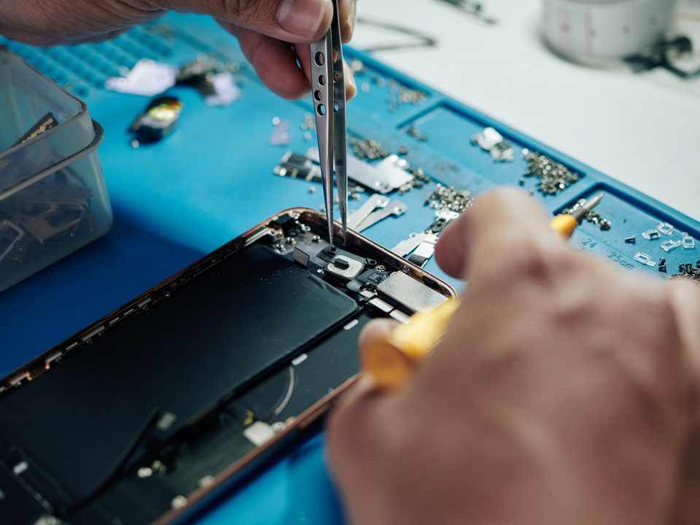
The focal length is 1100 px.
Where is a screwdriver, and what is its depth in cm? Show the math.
Location: (434, 324)
Endpoints: (369, 375), (603, 193)
Apparent size = √((603 - 369)² + (375 - 193)²) = 296 px
Real size ≈ 9.3 cm
Depth = focal length · real size / apparent size = 1100 · 9.3 / 296 = 34.6 cm
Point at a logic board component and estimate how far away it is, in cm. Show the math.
Location: (410, 292)
Endpoints: (379, 283), (441, 303)
Apparent size = √((441 - 379)² + (303 - 283)²) = 65 px
Real size ≈ 2.6 cm
Depth = focal length · real size / apparent size = 1100 · 2.6 / 65 = 44.0 cm
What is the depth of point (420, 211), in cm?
50.7
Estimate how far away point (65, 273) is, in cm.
48.1
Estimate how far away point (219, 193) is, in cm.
52.3
